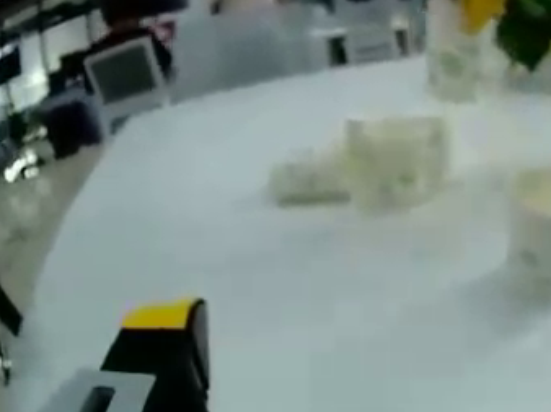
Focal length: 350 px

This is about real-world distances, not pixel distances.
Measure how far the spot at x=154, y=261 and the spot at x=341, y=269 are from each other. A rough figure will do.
The 3D distance between the spot at x=154, y=261 and the spot at x=341, y=269 comes to 8 inches.
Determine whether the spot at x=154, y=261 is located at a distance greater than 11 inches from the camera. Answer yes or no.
Yes
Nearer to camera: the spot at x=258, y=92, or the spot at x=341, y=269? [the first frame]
Comparing the spot at x=258, y=92 and the spot at x=341, y=269, the smaller distance from the camera belongs to the spot at x=341, y=269.
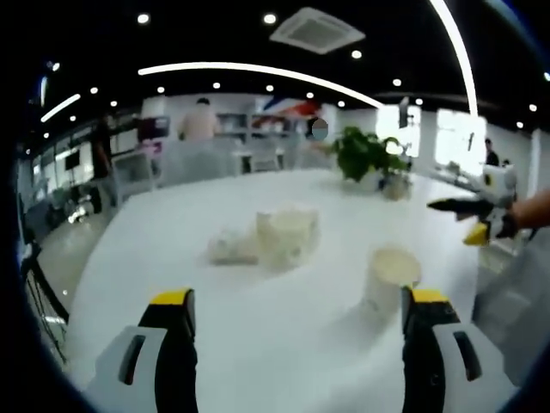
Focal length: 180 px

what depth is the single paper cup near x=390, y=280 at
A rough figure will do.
Relative to the camera, the single paper cup near x=390, y=280 sits at a depth of 6 inches.
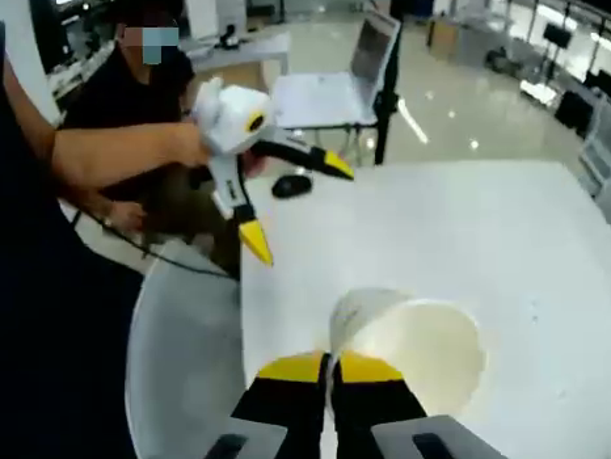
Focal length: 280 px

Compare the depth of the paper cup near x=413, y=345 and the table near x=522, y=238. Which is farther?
Of the paper cup near x=413, y=345 and the table near x=522, y=238, the one farther from the camera is the table.
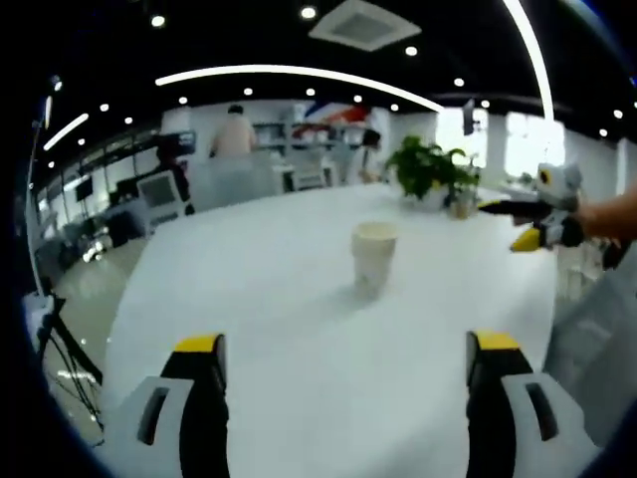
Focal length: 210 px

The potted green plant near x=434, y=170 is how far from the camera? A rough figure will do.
The depth of the potted green plant near x=434, y=170 is 27 inches.
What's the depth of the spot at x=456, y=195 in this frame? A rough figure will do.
As far as I can tell, the spot at x=456, y=195 is 29 inches from the camera.
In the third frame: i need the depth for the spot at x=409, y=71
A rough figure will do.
From the lens, the spot at x=409, y=71 is about 136 inches away.
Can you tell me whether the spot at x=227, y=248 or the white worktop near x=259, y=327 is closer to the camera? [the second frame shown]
Of the spot at x=227, y=248 and the white worktop near x=259, y=327, nearest the camera position is the white worktop near x=259, y=327.
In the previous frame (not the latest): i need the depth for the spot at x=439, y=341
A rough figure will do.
The estimated depth of the spot at x=439, y=341 from the camera is 4 inches.
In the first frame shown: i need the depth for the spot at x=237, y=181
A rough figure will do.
The scene depth at the spot at x=237, y=181 is 20 inches.
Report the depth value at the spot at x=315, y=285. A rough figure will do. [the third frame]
The distance between the lens and the spot at x=315, y=285 is 20 inches.
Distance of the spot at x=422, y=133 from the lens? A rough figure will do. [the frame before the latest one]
In camera coordinates, the spot at x=422, y=133 has a depth of 94 inches.
